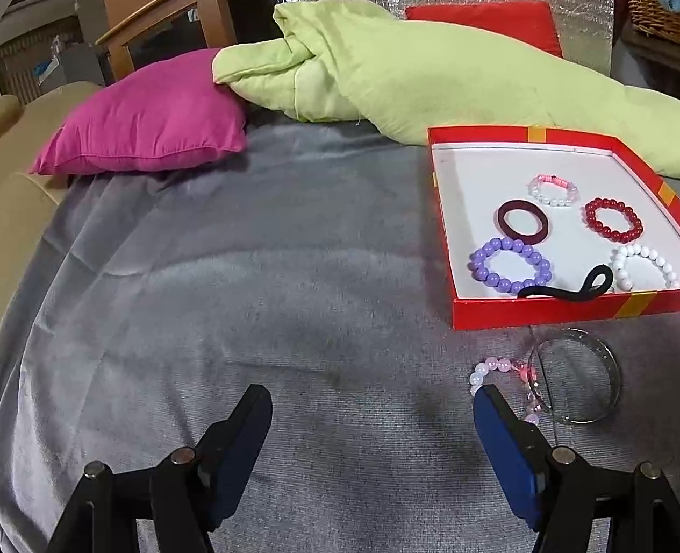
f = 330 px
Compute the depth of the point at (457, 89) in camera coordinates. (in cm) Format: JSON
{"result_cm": 33.5}
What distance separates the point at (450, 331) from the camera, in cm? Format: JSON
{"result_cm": 19.8}
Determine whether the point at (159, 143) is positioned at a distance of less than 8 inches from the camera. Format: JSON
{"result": false}
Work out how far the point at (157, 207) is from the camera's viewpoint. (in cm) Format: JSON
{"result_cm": 45.4}
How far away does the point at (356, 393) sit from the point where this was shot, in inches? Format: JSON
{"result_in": 7.0}
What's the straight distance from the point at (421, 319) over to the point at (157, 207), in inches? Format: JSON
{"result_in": 17.4}
